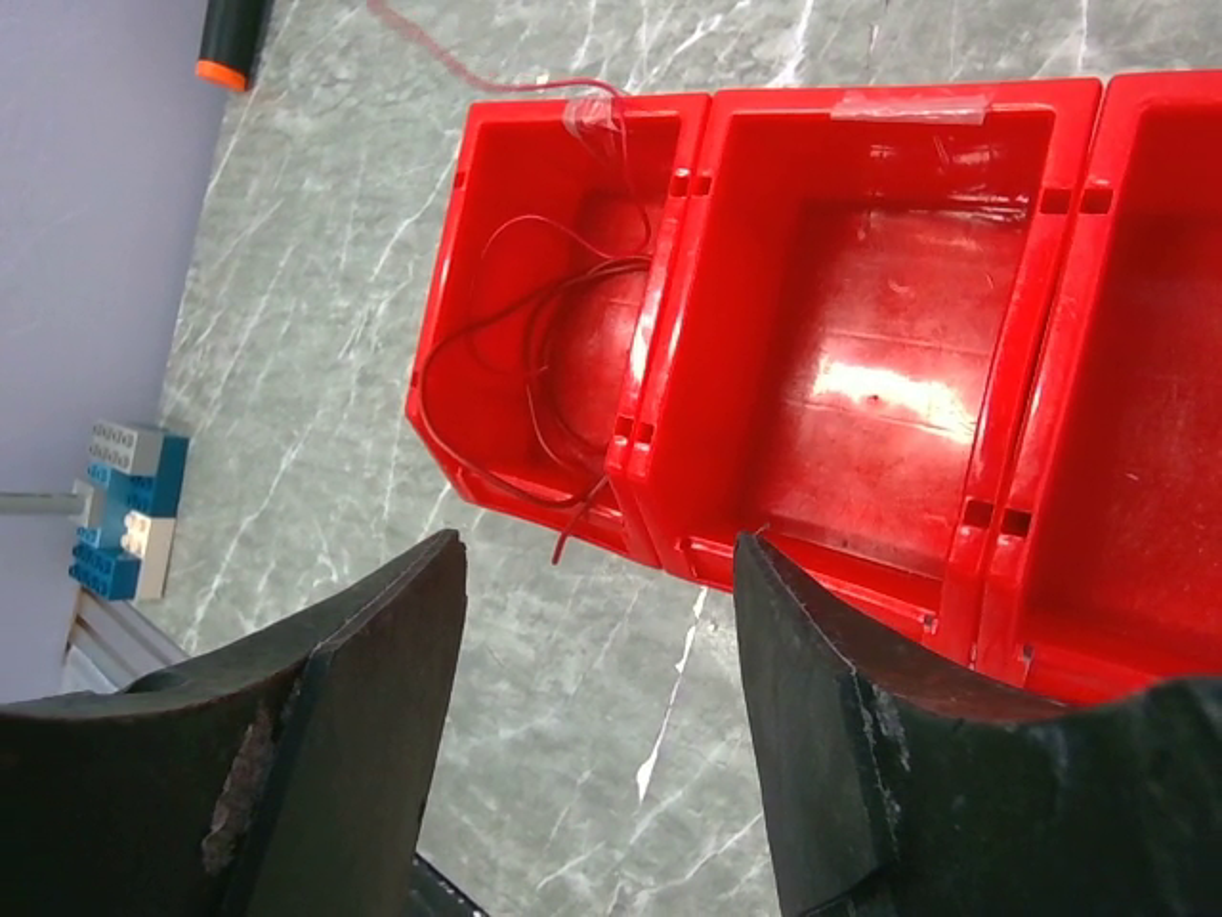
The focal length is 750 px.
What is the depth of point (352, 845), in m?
0.088
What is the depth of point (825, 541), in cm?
30.9
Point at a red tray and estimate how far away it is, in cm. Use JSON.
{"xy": [871, 243], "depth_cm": 30.7}
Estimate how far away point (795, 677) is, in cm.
9.4
